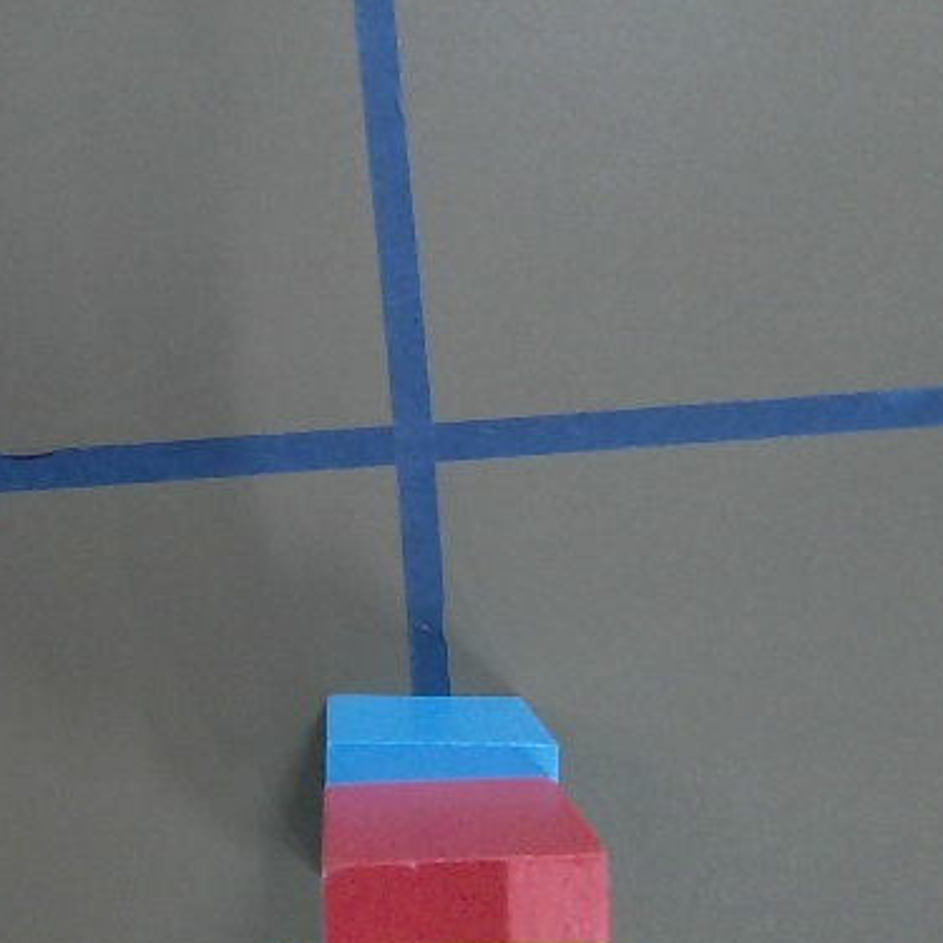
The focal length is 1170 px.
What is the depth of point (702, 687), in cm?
30.3
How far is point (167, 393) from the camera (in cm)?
29.4
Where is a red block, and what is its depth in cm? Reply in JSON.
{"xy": [433, 861], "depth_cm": 20.4}
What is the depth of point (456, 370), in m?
0.297
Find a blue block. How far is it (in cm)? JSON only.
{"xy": [383, 740], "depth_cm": 25.2}
